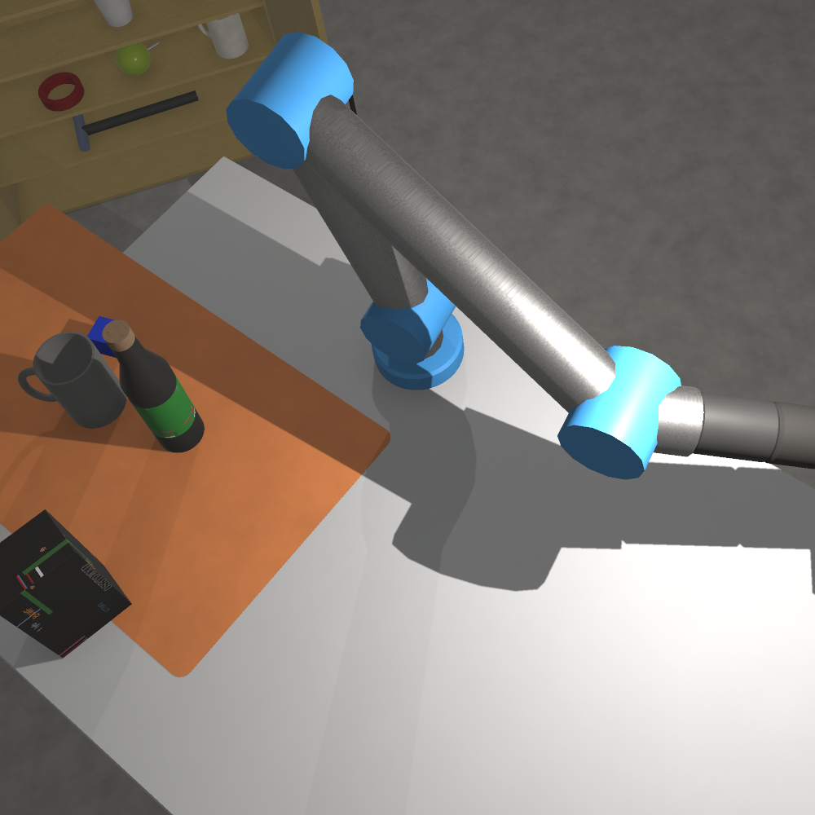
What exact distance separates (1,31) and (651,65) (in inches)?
61.98

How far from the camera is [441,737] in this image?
107.9 centimetres

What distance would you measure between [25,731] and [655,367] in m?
1.54

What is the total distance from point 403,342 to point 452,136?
4.969ft

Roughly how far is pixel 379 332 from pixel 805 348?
1.31 m

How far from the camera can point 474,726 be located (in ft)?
3.54

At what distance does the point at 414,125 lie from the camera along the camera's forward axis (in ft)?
8.59

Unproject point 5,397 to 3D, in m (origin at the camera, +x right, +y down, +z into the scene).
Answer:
(-0.531, -0.013, 1.353)

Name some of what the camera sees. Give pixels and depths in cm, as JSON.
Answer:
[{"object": "mug", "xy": [81, 394], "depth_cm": 124.3}]

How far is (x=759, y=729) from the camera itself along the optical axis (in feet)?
3.44

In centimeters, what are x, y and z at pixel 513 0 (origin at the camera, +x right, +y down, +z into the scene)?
(28.9, -111.4, 280.4)

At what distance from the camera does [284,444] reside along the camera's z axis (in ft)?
4.17

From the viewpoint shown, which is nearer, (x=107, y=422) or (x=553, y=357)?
(x=553, y=357)

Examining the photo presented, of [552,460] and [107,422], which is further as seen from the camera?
[107,422]

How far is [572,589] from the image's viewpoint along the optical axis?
3.742 feet

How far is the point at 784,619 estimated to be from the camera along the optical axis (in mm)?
1098

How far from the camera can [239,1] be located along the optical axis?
89.33 inches

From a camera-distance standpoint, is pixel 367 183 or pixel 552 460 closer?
pixel 367 183
